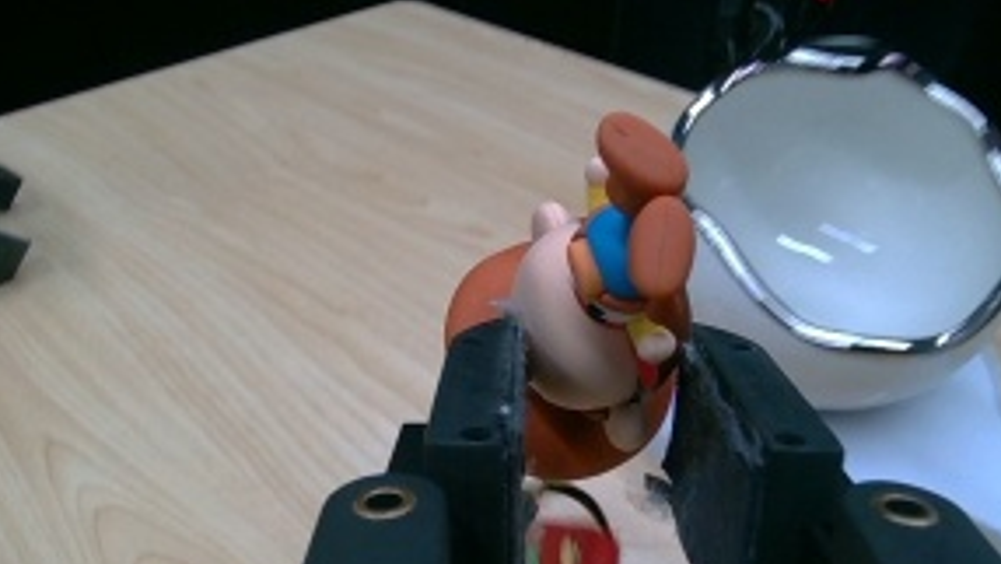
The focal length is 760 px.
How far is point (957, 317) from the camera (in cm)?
25.6
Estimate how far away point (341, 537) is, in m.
0.065
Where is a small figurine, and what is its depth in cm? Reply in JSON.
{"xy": [586, 282], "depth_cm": 9.4}
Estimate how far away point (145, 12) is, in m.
1.030
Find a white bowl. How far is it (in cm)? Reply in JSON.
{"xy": [855, 194], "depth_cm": 31.3}
